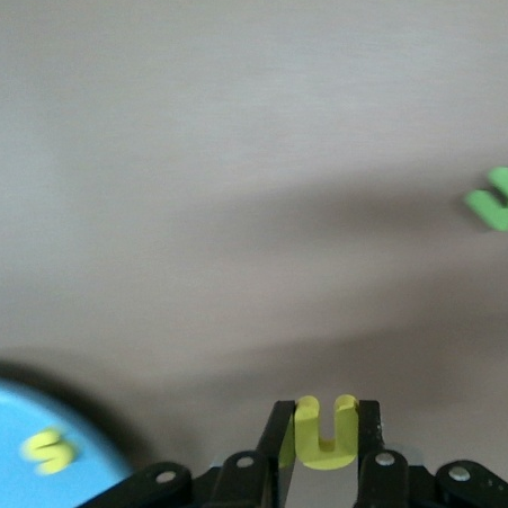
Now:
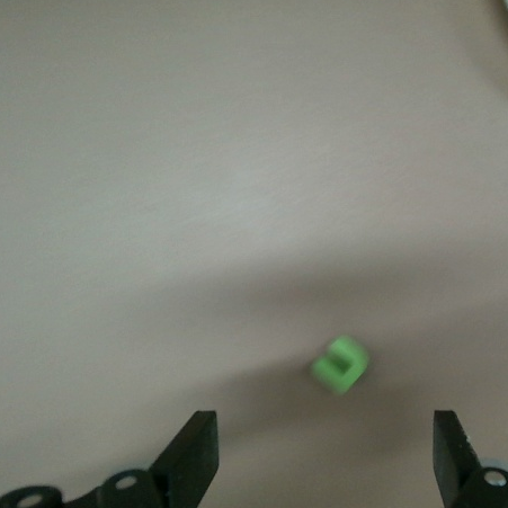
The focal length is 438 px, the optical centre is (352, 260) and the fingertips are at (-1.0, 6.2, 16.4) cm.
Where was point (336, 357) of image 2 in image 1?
[496, 189]
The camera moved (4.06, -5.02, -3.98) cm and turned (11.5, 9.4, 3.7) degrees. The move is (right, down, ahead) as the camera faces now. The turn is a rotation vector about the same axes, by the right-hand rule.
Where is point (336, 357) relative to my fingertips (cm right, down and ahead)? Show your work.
In image 1: (496, 189)
Lens distortion: small
Corrected for the turn = (496, 189) rotated by (-11.5, -9.4, -3.7) degrees = (416, 272)
Parallax in y = 272 - 357 = -85 px
Pixels from centre = 272 - 260 = 12 px
Depth = (focal length * move down - pixels from centre * move ahead) / parallax = (438 * (-5.02) - 12 * (-3.98)) / (-85) = (-2198.76 - (-47.76)) / (-85) = -2151 / (-85) = 25.3 cm
Right of the camera = (x - centre x) * depth / focal length = (336 - 352) * 25.3 / 438 = -0.9 cm
Down from the camera = (y - centre y) * depth / focal length = (357 - 260) * 25.3 / 438 = 5.6 cm
Offset = (right, down, depth) - fingertips = (-0.9, 5.6, 25.3) - (-1.0, 6.2, 16.4) = (0.1, -0.6, 8.9) cm
Is that point where the fingertips would close? no
